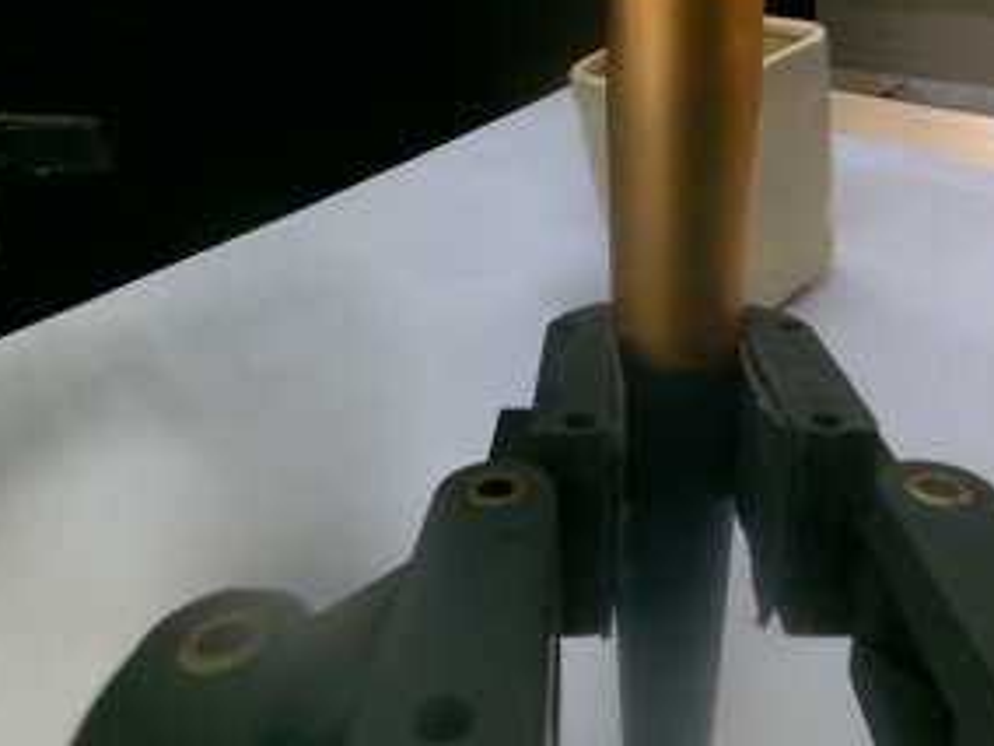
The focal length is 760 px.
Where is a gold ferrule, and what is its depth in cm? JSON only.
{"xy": [684, 71], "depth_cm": 7.4}
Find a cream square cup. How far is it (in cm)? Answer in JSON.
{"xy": [792, 232], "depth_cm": 30.8}
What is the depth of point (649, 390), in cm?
8.2
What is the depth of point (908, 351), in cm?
29.2
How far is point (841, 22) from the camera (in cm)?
159.2
